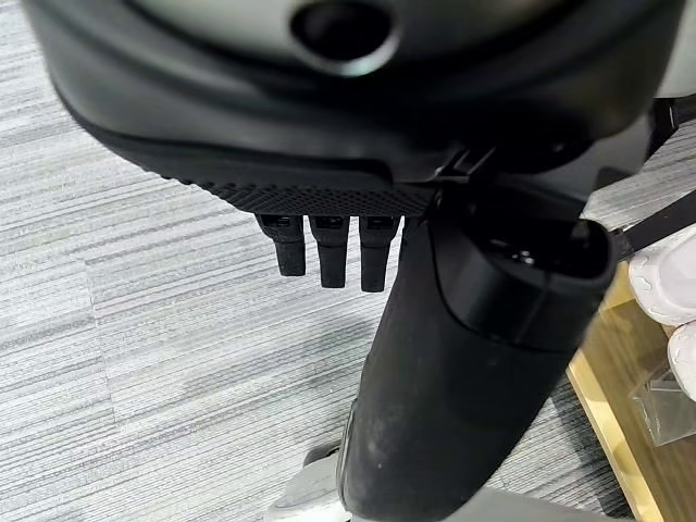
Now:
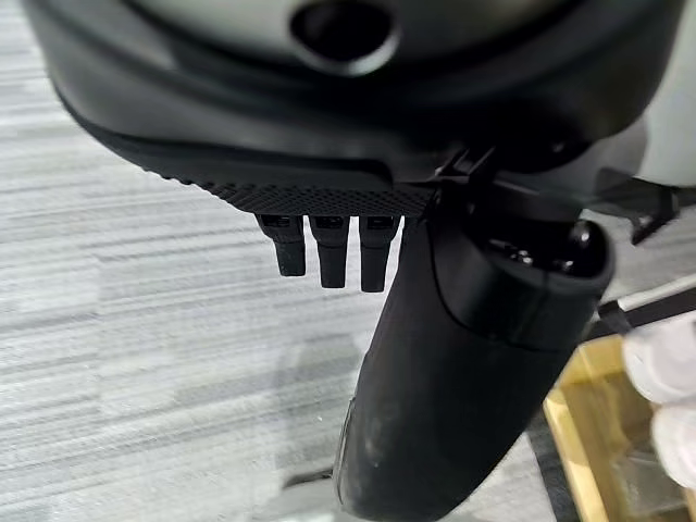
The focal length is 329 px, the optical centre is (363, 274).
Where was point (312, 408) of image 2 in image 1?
[322, 381]
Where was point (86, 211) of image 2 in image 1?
[62, 216]
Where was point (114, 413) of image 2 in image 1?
[128, 412]
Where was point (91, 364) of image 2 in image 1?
[97, 368]
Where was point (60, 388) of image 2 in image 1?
[70, 395]
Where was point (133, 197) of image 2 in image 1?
[107, 195]
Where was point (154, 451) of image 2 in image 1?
[174, 442]
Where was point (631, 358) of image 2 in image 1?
[639, 283]
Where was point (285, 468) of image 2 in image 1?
[304, 442]
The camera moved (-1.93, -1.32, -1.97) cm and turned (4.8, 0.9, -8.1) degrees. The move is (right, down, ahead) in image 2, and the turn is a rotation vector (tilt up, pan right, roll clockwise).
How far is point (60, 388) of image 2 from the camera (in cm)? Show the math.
In image 1: (70, 395)
Lens distortion: small
Without the rotation = (70, 395) rotated by (-4.8, -0.9, 8.1) degrees = (35, 384)
Parallax in x = 35 − 60 = -25 px
Pixels from centre = 35 − 363 = -328 px
Depth = (focal length × move right − pixels from centre × move ahead) / parallax = (329 × (-1.93) − (-328) × (-1.97)) / (-25) = (-634.97 − 646.16) / (-25) = -1281.13 / (-25) = 51.2 cm
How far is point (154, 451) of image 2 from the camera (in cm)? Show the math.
In image 1: (174, 442)
Lens distortion: small
Without the rotation = (174, 442) rotated by (-4.8, -0.9, 8.1) degrees = (133, 449)
Parallax in x = 133 − 154 = -21 px
Pixels from centre = 133 − 363 = -230 px
Depth = (focal length × move right − pixels from centre × move ahead) / parallax = (329 × (-1.93) − (-230) × (-1.97)) / (-21) = (-634.97 − 453.1) / (-21) = -1088.07 / (-21) = 51.8 cm
